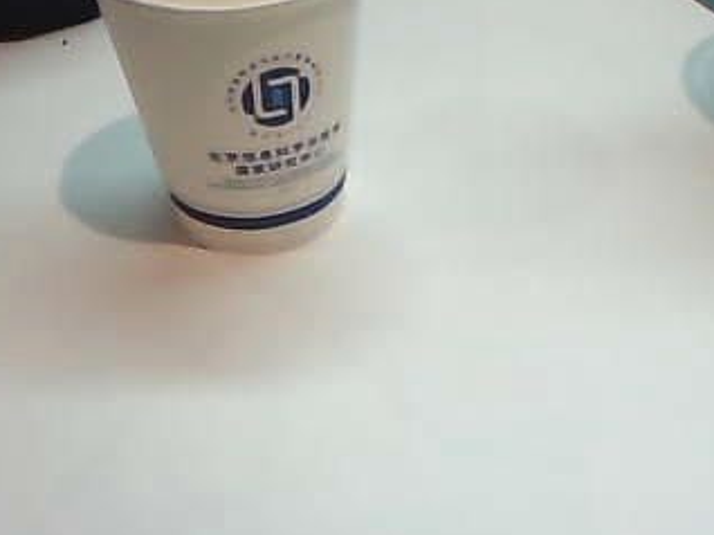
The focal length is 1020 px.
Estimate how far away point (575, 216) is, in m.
0.32
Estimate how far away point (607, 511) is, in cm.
23.3
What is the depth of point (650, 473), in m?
0.24
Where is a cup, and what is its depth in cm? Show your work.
Location: (196, 41)
Endpoints: (124, 69), (353, 69)
Span in the image = 353 - 124 = 229 px
True span ≈ 5.9 cm
Distance = focal length * true span / span in the image = 1020 * 5.9 / 229 = 26.3 cm
